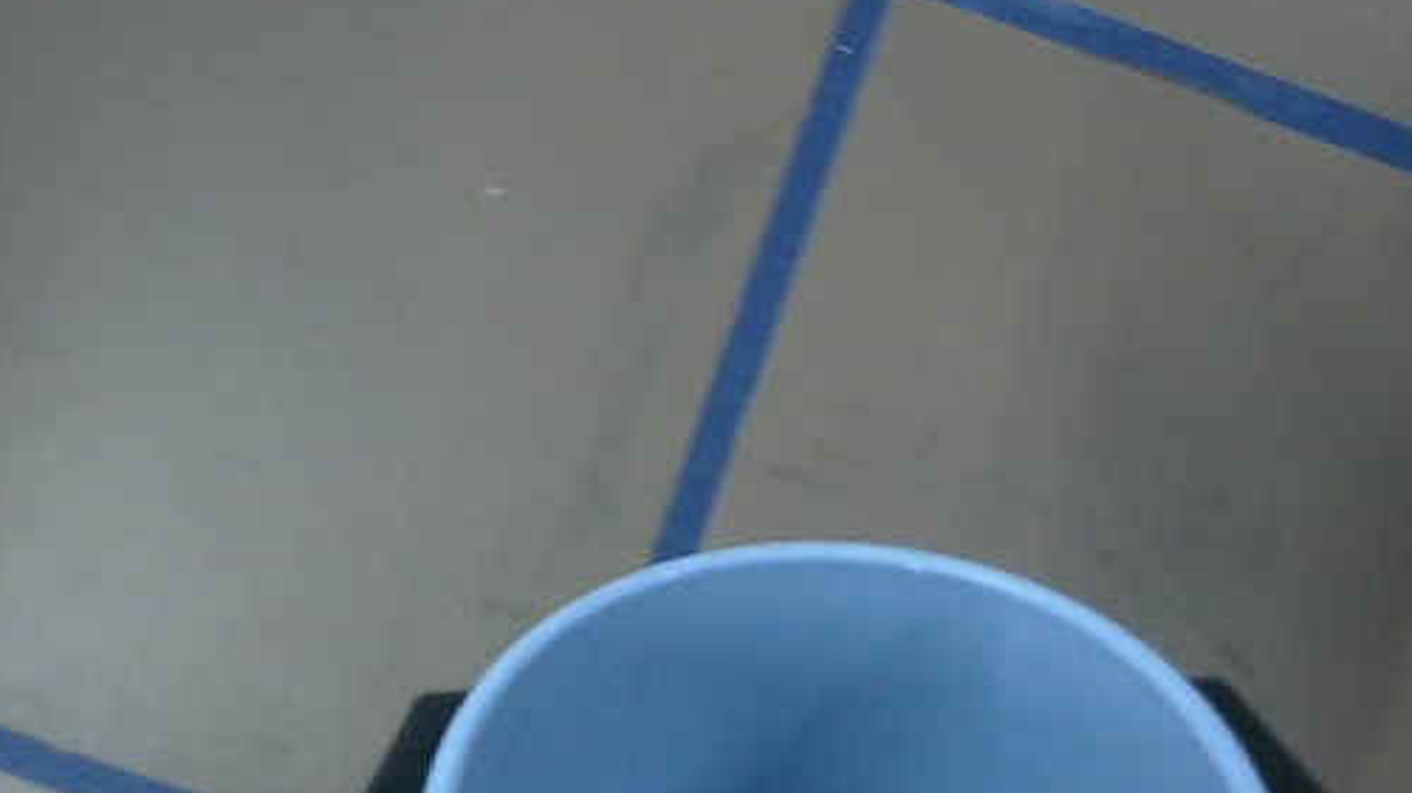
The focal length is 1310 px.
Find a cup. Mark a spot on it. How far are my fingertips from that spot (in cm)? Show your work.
Where the fingertips would meet: at (815, 732), depth ≈ 16.0 cm
Cup: at (772, 737), depth ≈ 15.0 cm
Ahead = object depth - fingertip depth = 15.0 - 16.0 = -1.0 cm
Right of the fingertips ≈ -0.6 cm
Down from the fingertips ≈ -0.3 cm
Straight-line distance = √(ahead² + right² + down²) = √((-1.0)² + (-0.6)² + (-0.3)²) = 1.2 cm
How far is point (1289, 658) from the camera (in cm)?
30.5
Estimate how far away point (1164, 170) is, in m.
0.302
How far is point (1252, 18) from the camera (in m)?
0.301
